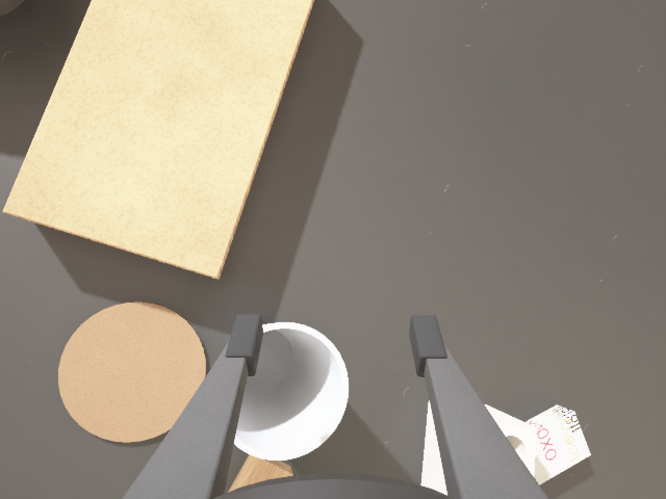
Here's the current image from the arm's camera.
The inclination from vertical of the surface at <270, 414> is 5°.
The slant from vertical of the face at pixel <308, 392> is 5°.
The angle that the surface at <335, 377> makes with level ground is 85°.
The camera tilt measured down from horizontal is 76°.
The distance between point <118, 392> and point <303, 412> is 13 centimetres.
